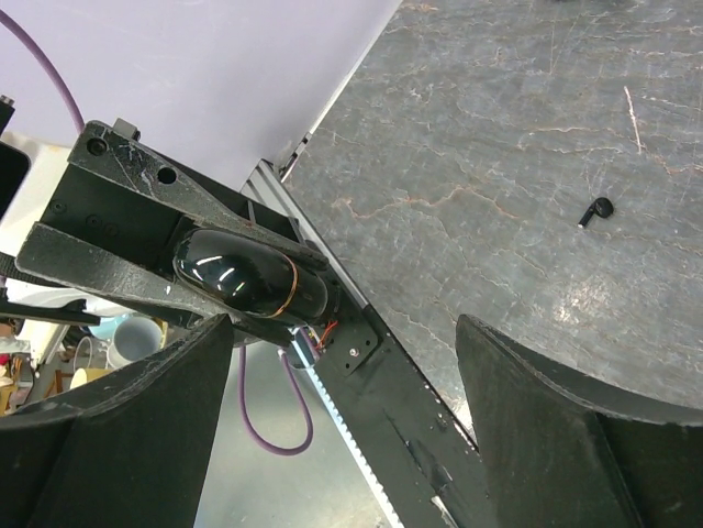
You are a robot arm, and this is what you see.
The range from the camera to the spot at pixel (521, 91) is 17.9 inches.
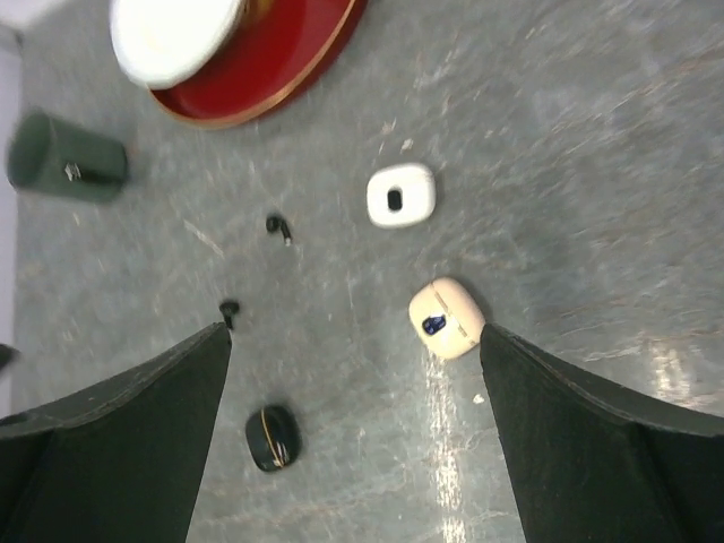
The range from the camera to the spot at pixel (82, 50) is 23.4 inches.
